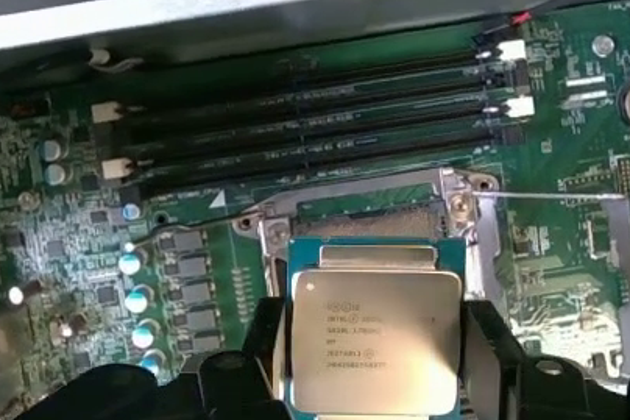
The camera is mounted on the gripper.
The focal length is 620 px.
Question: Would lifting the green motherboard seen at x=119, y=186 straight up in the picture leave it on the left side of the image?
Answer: yes

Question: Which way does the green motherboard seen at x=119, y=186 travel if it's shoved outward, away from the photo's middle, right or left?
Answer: left

